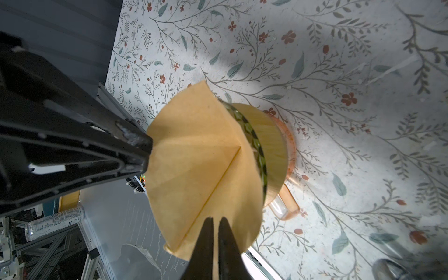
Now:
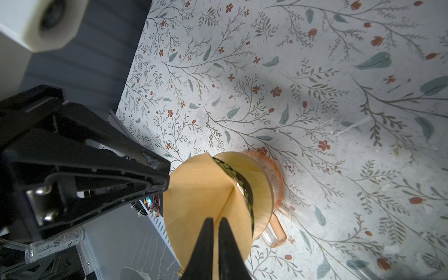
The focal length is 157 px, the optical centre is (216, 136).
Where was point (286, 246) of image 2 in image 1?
[296, 220]
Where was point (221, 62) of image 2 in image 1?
[220, 8]
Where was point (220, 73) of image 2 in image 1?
[219, 22]
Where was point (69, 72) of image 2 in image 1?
[45, 35]
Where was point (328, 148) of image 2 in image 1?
[355, 102]
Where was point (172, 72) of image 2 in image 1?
[163, 30]
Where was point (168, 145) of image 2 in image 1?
hidden
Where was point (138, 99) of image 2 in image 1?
[127, 66]
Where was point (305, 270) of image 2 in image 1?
[317, 245]
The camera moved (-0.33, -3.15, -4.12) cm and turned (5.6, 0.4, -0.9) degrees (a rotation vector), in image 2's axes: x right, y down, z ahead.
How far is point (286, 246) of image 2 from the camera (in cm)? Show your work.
Match in image 1: (296, 220)
Lens distortion: small, but non-square pixels can throw off triangulation
Depth by eye ≈ 24.5 cm
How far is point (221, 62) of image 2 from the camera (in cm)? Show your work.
Match in image 1: (220, 8)
Lens distortion: small, but non-square pixels can throw off triangulation
Depth by eye ≈ 32.3 cm
